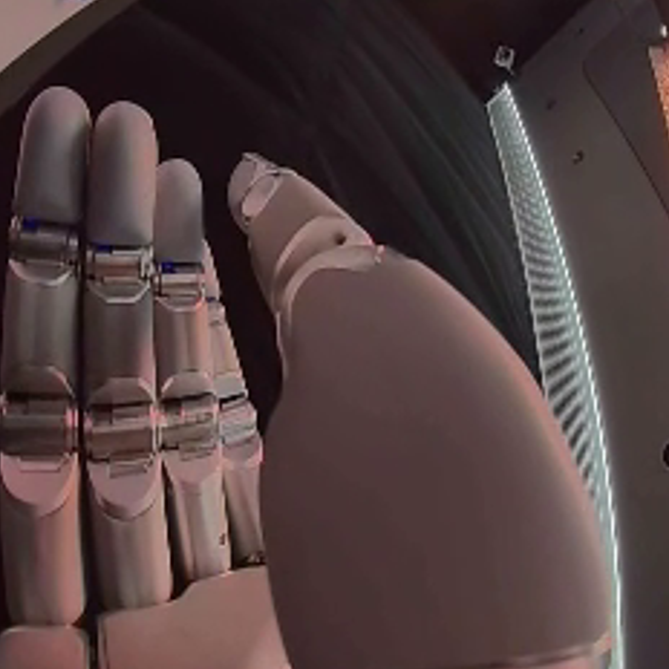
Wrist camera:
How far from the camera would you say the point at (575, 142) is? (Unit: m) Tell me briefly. Roughly 2.27 metres.
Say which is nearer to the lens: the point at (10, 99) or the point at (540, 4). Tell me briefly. The point at (10, 99), it seems.
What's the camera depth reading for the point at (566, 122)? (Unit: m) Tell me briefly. Looks like 2.39 metres.
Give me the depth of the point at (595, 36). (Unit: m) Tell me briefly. Around 2.39 metres.
